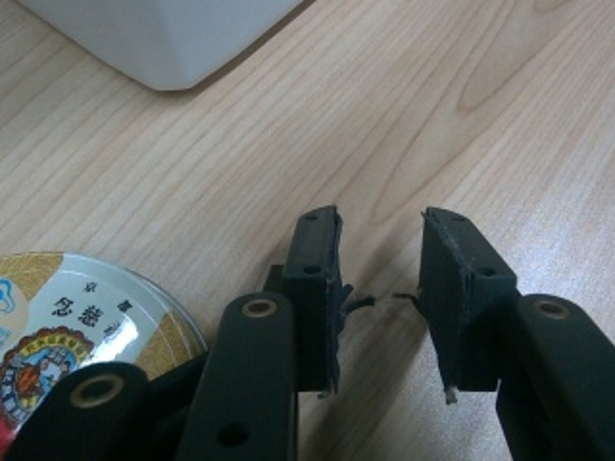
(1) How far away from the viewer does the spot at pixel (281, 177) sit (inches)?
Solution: The spot at pixel (281, 177) sits about 4.8 in away.
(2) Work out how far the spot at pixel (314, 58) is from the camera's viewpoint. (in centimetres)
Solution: The camera is 13.9 cm from the spot at pixel (314, 58).
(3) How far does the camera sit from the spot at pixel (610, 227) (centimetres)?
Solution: The depth is 11.4 cm.
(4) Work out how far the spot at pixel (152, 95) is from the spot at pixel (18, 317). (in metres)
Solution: Somewhere around 0.077 m.
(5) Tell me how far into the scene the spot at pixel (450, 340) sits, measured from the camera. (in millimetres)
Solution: 75 mm or so.
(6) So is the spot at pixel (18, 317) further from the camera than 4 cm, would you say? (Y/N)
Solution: Y.
